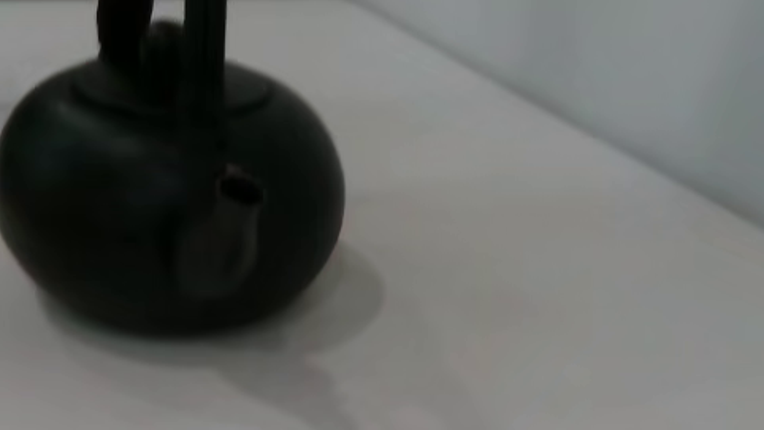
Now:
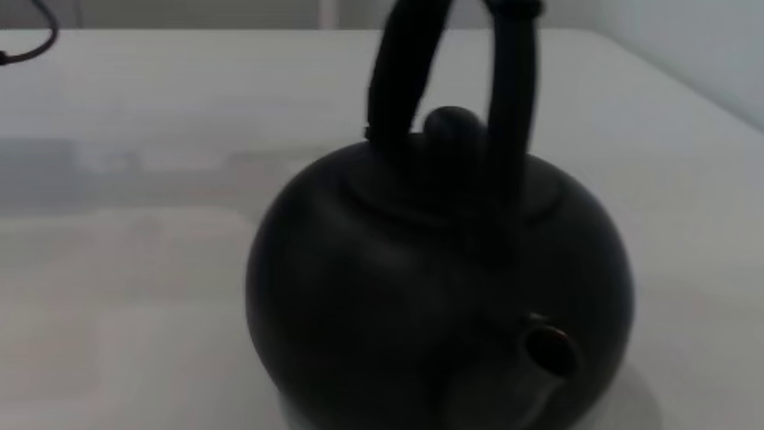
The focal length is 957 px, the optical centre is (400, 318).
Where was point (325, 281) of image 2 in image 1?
[62, 170]
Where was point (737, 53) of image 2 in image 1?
[461, 7]
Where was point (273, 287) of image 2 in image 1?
[16, 183]
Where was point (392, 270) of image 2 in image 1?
[119, 154]
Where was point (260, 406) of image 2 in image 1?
[21, 304]
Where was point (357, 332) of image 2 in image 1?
[93, 210]
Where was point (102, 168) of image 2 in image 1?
out of view
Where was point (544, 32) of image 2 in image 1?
[299, 0]
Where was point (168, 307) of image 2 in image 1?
out of view
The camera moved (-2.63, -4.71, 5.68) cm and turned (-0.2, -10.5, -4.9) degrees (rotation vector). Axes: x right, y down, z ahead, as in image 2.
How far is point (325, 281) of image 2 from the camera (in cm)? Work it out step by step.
In image 1: (62, 170)
Lens distortion: small
With the camera's turn undone = (62, 170) rotated by (0.2, 10.5, 4.9) degrees = (262, 153)
Disparity in y = 153 − 281 = -128 px
Pixels from centre = 153 − 318 = -165 px
Depth = (focal length × move down − pixels from centre × move ahead) / disparity = (957 × (-4.71) − (-165) × 5.68) / (-128) = (-4507.47 − (-937.2)) / (-128) = -3570.27 / (-128) = 27.9 cm
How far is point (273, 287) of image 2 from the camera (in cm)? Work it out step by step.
In image 1: (16, 183)
Lens distortion: small
With the camera's turn undone = (16, 183) rotated by (0.2, 10.5, 4.9) degrees = (219, 163)
Disparity in y = 163 − 287 = -124 px
Pixels from centre = 163 − 318 = -155 px
Depth = (focal length × move down − pixels from centre × move ahead) / disparity = (957 × (-4.71) − (-155) × 5.68) / (-124) = (-4507.47 − (-880.4)) / (-124) = -3627.07 / (-124) = 29.3 cm
